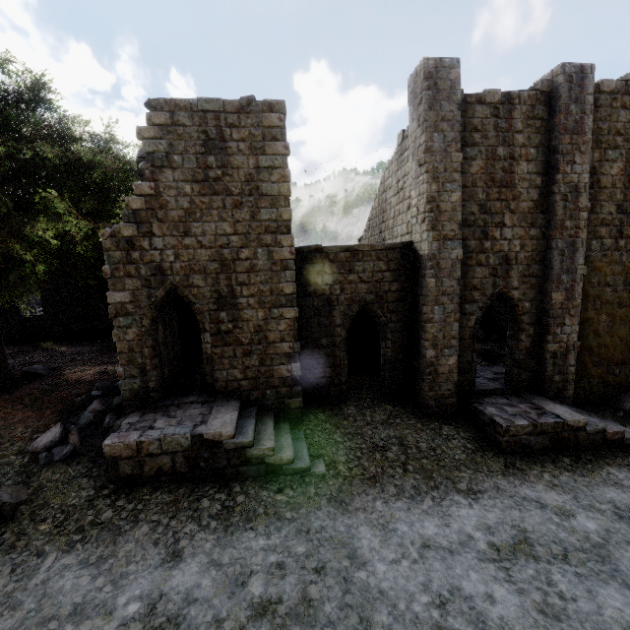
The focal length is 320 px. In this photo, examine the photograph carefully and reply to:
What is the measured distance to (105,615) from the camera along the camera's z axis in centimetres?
577

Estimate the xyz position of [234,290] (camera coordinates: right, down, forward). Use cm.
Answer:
(-272, -82, 1067)

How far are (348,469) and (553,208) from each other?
11.9 metres

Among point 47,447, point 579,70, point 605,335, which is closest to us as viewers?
point 47,447

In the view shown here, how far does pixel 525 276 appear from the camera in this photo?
12281mm

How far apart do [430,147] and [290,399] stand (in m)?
10.1

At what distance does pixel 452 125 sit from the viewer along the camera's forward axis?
10.8m

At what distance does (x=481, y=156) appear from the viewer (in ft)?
37.7

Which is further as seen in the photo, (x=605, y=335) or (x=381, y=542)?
(x=605, y=335)

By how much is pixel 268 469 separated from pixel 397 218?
461 inches

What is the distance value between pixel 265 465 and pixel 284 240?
704 cm

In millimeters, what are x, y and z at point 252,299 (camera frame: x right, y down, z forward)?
(-2143, -523, 10797)

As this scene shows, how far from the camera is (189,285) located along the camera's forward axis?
1045cm

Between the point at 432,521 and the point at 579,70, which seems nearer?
the point at 432,521

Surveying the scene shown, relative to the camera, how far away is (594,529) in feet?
26.7

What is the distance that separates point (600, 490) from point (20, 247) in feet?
62.6

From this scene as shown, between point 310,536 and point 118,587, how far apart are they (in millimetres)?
4052

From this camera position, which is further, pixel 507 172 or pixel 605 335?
pixel 605 335

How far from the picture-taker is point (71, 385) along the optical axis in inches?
509

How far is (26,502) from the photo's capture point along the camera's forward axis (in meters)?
7.99

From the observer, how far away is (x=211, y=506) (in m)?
8.18

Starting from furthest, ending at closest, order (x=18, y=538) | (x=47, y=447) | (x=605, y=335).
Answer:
(x=605, y=335), (x=47, y=447), (x=18, y=538)

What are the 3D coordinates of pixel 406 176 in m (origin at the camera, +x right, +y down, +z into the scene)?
(3.83, -5.81, 13.24)
